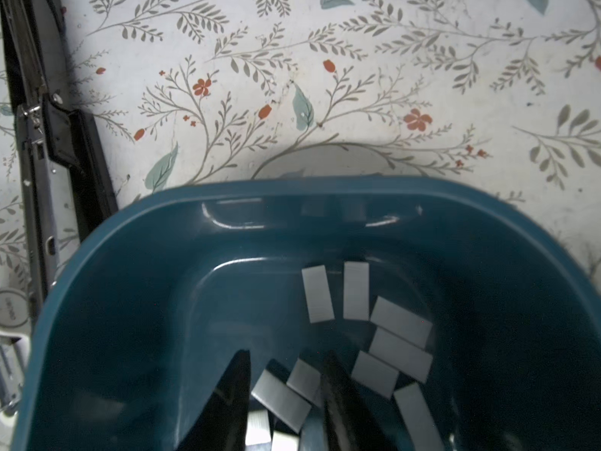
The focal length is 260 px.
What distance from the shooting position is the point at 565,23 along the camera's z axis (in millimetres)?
161

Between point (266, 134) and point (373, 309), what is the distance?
11.2 cm

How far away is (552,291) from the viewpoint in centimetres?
7.8

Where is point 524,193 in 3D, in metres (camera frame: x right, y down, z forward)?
(0.119, -0.017, 0.143)

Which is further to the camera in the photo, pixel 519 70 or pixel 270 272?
pixel 519 70

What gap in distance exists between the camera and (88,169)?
0.477 ft

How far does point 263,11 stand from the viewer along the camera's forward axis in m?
0.17

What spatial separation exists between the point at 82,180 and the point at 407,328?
0.625ft

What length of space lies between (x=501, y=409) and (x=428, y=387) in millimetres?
26

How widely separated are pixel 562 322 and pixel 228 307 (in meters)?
0.13

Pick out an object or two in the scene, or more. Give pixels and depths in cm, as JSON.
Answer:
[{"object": "teal tray", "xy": [290, 186], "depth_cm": 8.0}]

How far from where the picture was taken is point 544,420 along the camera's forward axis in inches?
3.49

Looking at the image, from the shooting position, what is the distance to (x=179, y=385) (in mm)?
127

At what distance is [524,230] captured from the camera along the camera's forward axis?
75mm

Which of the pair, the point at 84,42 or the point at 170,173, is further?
the point at 84,42

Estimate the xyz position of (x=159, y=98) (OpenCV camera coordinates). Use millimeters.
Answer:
(-96, -81, 166)

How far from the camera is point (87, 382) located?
3.45 inches

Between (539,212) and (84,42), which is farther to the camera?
(84,42)
